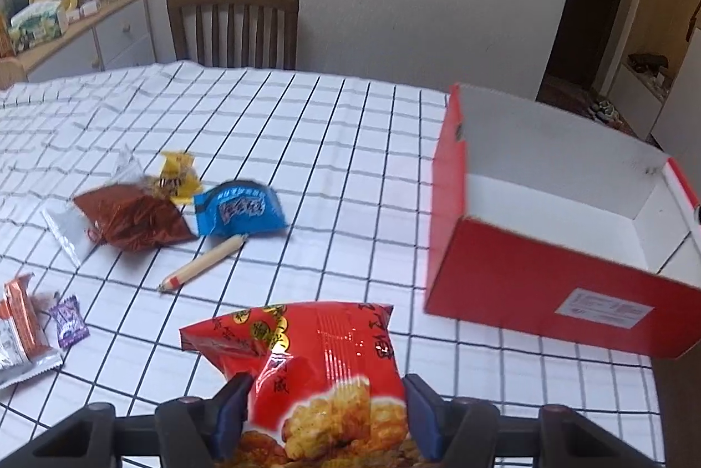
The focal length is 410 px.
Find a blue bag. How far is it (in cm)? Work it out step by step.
Position in the image: (234, 206)
Edge pixels: (195, 212), (279, 202)
Span in pixels = √((279 - 195)² + (212 - 202)²) = 85 px
Real span ≈ 7.5 cm
Depth = focal length × real span / span in pixels = 410 × 7.5 / 85 = 36.2 cm
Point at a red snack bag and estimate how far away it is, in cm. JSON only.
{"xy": [326, 399], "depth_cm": 12.8}
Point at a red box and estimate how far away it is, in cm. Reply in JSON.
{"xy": [567, 229], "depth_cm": 39.2}
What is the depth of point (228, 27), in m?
1.047
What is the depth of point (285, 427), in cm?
12.3
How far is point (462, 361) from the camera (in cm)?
29.8
